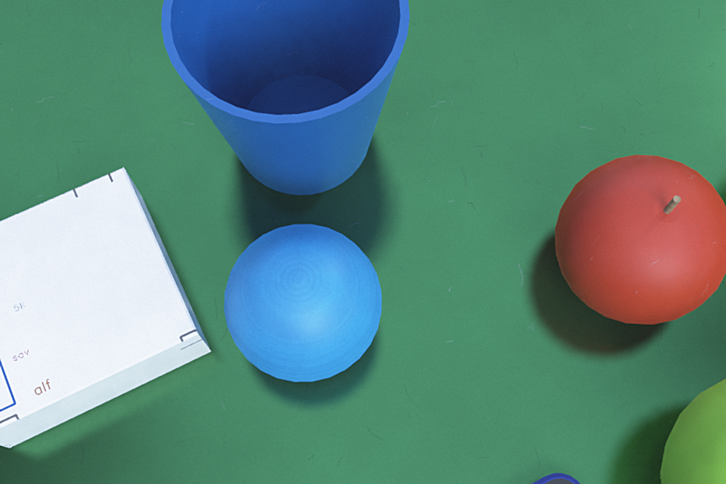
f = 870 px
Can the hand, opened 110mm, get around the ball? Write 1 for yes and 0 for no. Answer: 1
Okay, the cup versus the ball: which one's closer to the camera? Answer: the ball
